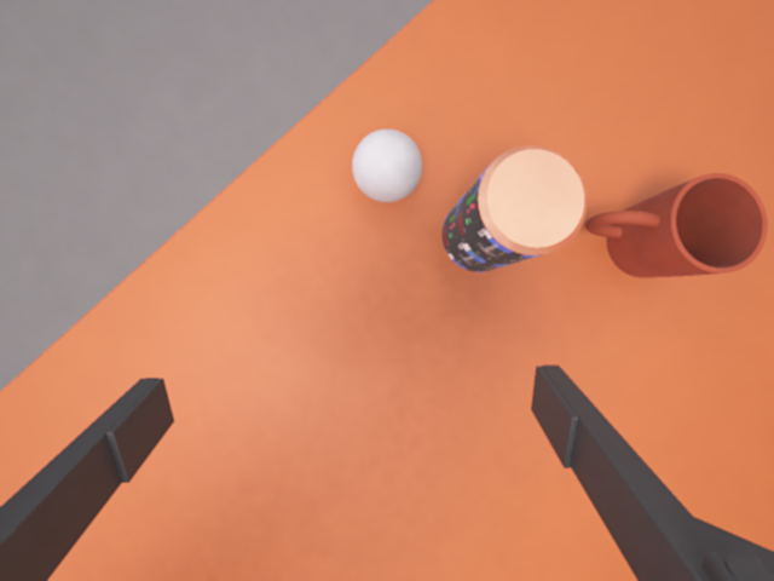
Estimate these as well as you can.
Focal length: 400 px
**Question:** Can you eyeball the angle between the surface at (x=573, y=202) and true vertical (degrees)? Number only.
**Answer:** 90

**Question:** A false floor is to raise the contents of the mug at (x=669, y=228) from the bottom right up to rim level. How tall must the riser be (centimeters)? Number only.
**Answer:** 7.6

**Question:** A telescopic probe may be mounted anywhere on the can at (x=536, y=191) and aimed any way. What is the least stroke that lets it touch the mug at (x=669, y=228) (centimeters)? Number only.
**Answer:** 4.5

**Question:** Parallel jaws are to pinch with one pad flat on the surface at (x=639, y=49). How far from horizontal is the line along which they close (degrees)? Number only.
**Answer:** 90

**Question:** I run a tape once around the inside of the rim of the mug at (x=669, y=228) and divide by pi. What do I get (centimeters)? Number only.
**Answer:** 6.4

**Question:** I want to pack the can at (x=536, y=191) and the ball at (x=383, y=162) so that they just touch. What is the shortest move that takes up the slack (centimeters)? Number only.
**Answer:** 3.5

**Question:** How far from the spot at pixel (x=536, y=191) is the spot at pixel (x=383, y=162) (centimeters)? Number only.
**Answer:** 11.6

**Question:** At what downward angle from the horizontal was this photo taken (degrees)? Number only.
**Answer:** 86

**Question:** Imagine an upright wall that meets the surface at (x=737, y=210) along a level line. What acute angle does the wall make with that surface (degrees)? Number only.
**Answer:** 1

